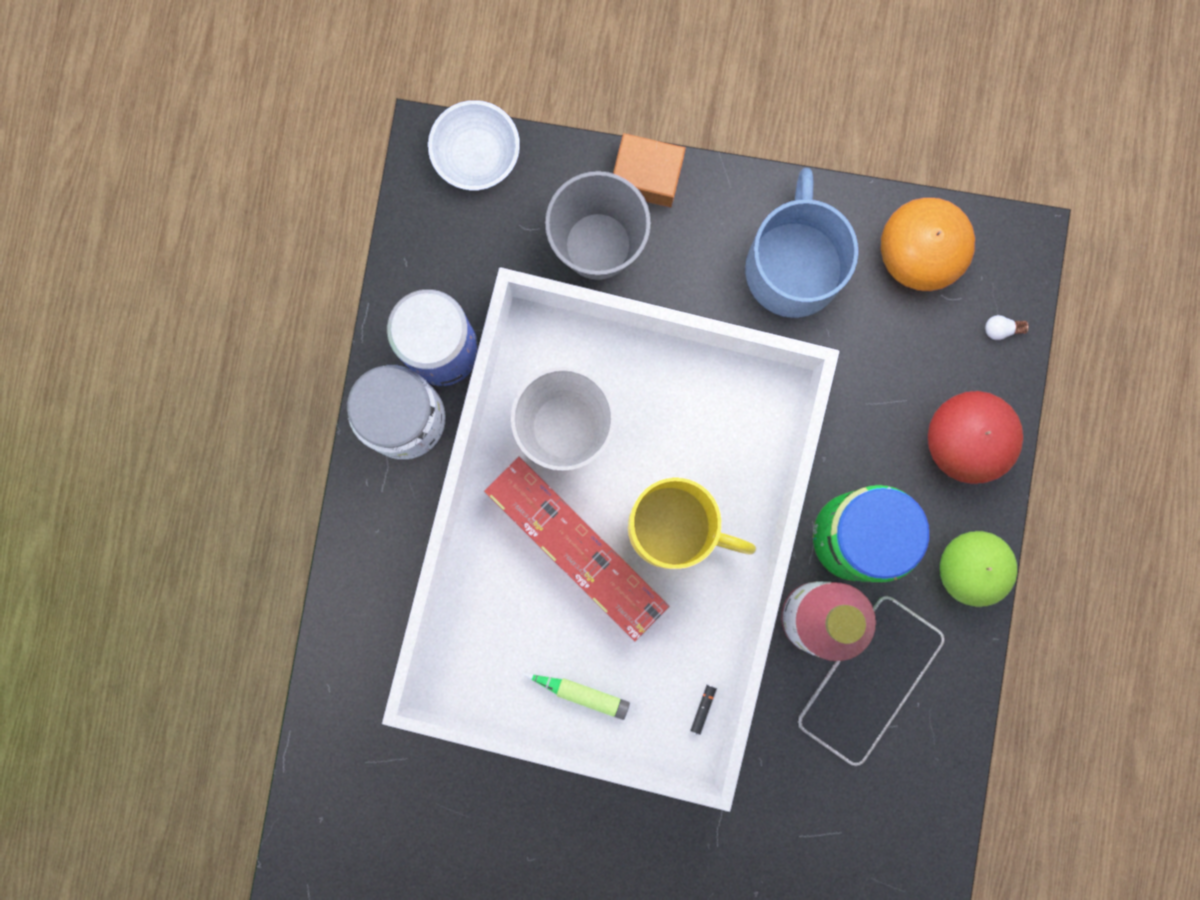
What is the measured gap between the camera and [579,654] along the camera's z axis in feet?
4.28

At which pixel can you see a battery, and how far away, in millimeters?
(703, 709), 1290 millimeters

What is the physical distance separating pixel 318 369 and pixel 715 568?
0.95 m

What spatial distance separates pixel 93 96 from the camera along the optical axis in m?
2.12

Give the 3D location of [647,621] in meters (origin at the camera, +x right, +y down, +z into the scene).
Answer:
(0.041, 0.149, 1.268)

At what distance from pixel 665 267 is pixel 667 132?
832 mm

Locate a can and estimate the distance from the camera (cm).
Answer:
(433, 337), 120.7 cm

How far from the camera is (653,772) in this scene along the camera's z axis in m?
1.27

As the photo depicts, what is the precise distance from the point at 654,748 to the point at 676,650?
0.09m

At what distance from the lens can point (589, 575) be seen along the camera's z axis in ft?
4.17

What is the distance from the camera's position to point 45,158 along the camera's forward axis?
2111 millimetres

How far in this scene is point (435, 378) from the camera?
127.2 centimetres

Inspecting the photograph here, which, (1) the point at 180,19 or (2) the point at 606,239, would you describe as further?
(1) the point at 180,19

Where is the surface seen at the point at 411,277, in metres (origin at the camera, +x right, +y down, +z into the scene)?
(-0.172, -0.157, 1.335)

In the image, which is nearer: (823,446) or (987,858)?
(823,446)

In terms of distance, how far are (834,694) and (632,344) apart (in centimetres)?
36.1

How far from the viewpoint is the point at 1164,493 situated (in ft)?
6.79

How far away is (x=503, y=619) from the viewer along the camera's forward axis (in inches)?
51.45

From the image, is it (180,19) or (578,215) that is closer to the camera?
(578,215)
